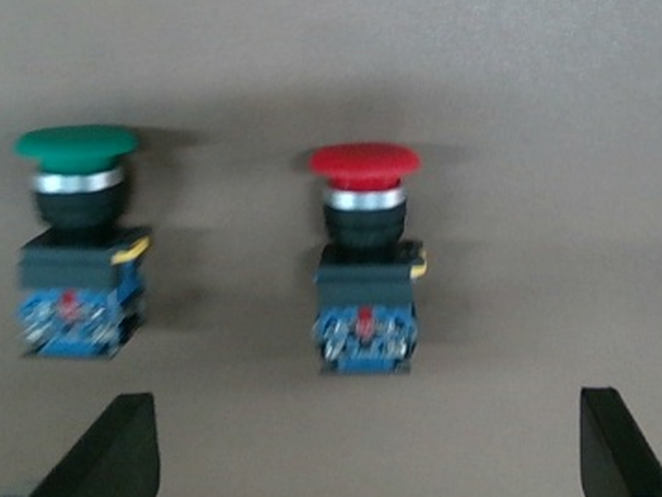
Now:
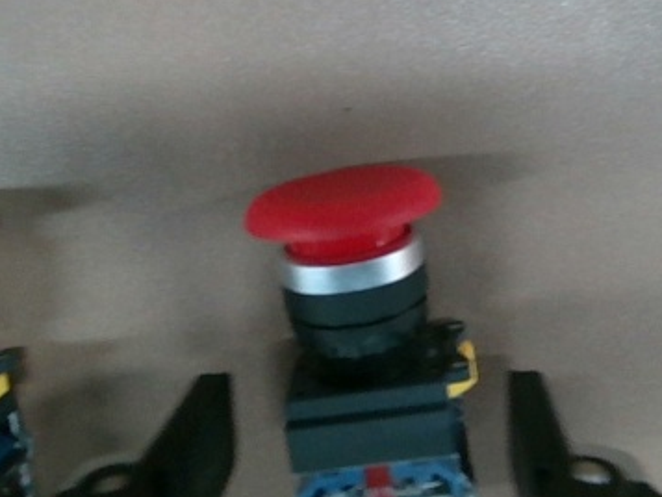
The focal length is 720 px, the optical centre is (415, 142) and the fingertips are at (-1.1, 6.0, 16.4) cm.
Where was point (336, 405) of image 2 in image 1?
[346, 272]
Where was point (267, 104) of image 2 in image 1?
[323, 99]
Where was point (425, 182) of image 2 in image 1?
[412, 156]
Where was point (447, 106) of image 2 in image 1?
[429, 114]
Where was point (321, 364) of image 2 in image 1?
[340, 248]
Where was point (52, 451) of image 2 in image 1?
[161, 292]
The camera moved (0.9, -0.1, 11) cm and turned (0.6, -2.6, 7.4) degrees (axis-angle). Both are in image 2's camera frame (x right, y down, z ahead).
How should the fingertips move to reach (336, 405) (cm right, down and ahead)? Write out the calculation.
Same point in image 1: (346, 272)
Lens distortion: small
Without the rotation = (346, 272) rotated by (-0.6, 2.6, -7.4) degrees = (396, 285)
Shift in y = 285 - 405 = -120 px
Pixels from centre = 285 - 142 = 143 px
Depth = (focal length × move down - pixels from centre × move ahead) / shift = (720 × (-0.1) - 143 × 11) / (-120) = (-72 - 1573) / (-120) = -1645 / (-120) = 13.7 cm
Right of the camera = (x - centre x) × depth / focal length = (336 - 415) × 13.7 / 720 = -1.5 cm
Down from the camera = (y - centre y) × depth / focal length = (405 - 142) × 13.7 / 720 = 5.0 cm
From the fingertips = (right, down, depth) - fingertips = (-1.5, 5.0, 13.7) - (-1.1, 6.0, 16.4) = (-0.4, -1.0, -2.7) cm
Between the fingers? maybe
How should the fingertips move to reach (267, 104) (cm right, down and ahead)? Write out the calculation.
Same point in image 1: (323, 99)
Lens distortion: small
Without the rotation = (323, 99) rotated by (-0.6, 2.6, -7.4) degrees = (352, 117)
Shift in x = 352 - 267 = 85 px
Pixels from centre = 352 - 415 = -63 px
Depth = (focal length × move right - pixels from centre × move ahead) / shift = (720 × 0.9 - (-63) × 11) / 85 = (648 - (-693)) / 85 = 1341 / 85 = 15.8 cm
Right of the camera = (x - centre x) × depth / focal length = (267 - 415) × 15.8 / 720 = -3.2 cm
Down from the camera = (y - centre y) × depth / focal length = (104 - 142) × 15.8 / 720 = -0.8 cm
From the fingertips = (right, down, depth) - fingertips = (-3.2, -0.8, 15.8) - (-1.1, 6.0, 16.4) = (-2.1, -6.8, -0.6) cm
Between the fingers? no
